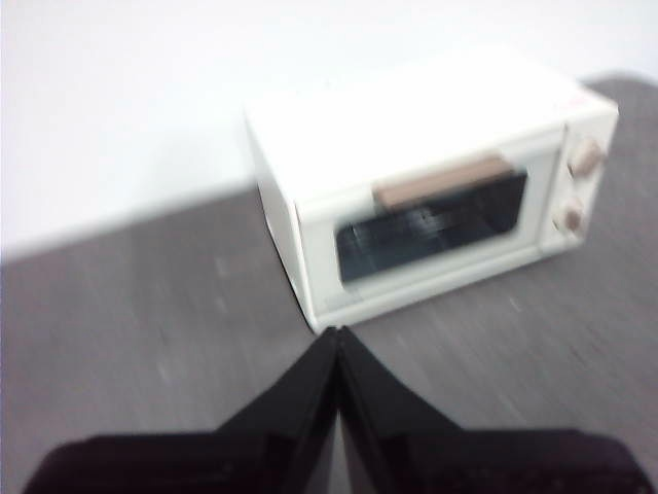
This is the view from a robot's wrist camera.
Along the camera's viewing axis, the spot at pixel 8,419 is 48 centimeters out.
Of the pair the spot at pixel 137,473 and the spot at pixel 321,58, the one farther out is the spot at pixel 321,58.
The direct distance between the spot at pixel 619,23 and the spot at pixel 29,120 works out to 101 centimeters.
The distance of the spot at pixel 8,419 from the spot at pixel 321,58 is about 60 centimeters.
